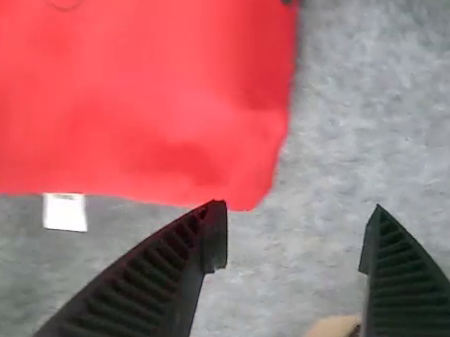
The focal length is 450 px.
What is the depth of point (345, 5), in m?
0.157
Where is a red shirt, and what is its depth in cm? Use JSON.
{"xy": [108, 54], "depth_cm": 16.4}
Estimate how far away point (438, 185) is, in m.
0.194
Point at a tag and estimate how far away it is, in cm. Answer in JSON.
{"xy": [63, 211], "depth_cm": 19.9}
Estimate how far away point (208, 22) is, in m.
0.157
